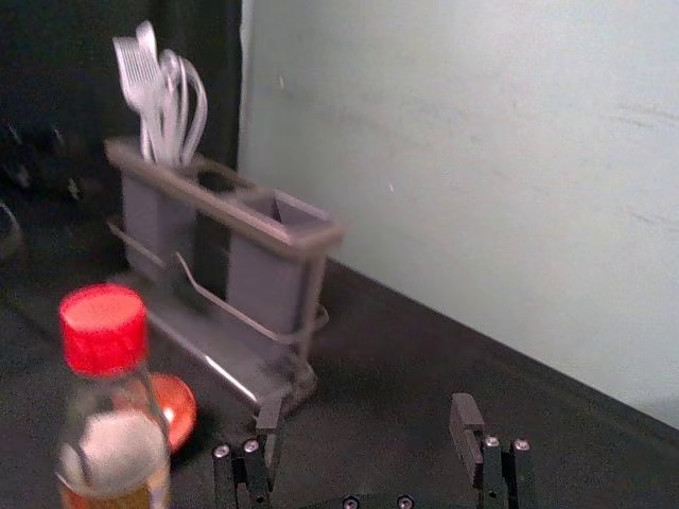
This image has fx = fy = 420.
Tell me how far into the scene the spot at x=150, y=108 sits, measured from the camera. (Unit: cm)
about 35.5 cm
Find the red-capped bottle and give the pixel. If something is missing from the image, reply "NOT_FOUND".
x=111, y=424
